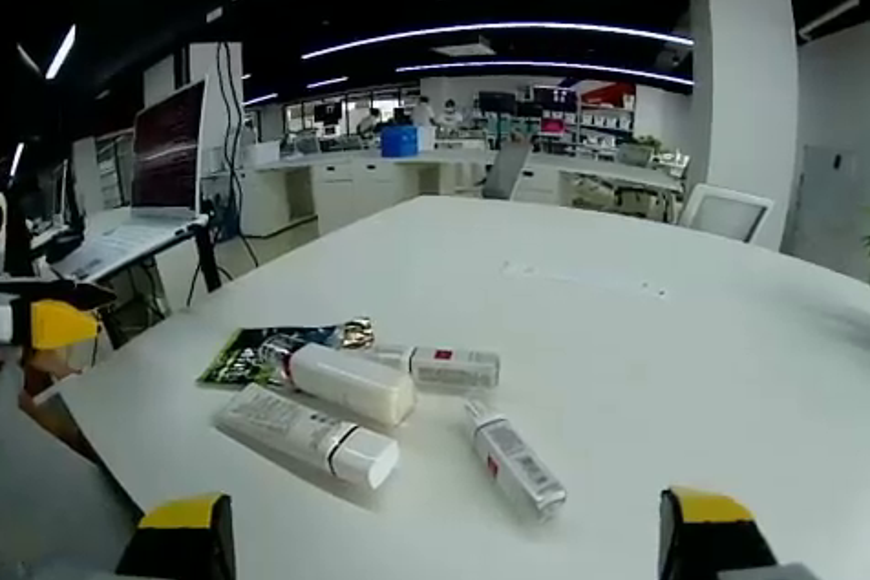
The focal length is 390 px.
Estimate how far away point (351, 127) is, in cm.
521.3
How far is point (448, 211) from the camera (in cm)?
101.9
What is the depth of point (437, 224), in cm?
90.2
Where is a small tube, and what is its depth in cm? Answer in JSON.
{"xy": [532, 491], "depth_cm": 22.2}
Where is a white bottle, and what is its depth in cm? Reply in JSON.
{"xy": [260, 418], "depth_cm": 29.4}
